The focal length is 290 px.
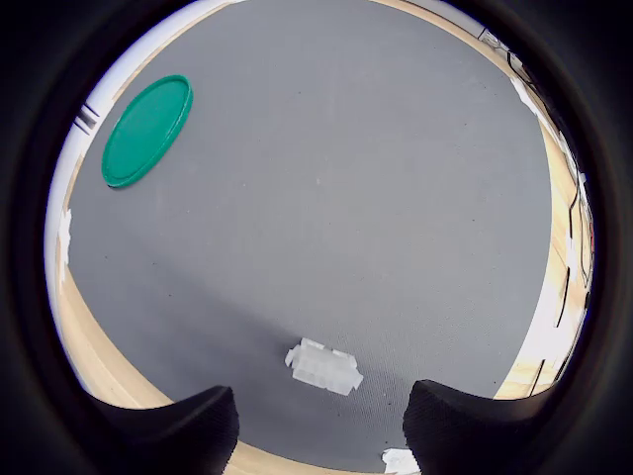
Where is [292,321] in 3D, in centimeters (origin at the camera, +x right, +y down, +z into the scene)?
(-1.1, 3.2, 11.4)

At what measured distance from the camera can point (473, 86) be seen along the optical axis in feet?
0.424

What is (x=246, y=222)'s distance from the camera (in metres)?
0.117

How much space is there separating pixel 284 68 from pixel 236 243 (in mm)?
103

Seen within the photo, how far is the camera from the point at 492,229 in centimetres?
11.9

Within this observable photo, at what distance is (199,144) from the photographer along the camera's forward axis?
12.1 centimetres

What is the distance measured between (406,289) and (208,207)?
9.5 cm

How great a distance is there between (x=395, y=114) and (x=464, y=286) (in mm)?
93

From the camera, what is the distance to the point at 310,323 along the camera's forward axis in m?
0.114

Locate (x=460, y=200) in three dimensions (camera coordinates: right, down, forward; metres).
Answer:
(0.069, -0.022, 0.120)

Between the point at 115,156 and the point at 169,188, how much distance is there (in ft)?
0.230

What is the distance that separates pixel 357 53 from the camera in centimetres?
12.8

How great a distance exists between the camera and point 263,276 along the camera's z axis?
115 mm

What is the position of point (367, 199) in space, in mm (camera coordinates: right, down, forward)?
(21, -20, 119)

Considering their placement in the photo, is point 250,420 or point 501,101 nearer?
point 250,420

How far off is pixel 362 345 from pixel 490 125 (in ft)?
0.509

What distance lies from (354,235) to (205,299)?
7.1cm

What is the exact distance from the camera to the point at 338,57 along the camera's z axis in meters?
0.127

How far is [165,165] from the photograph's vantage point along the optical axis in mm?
120
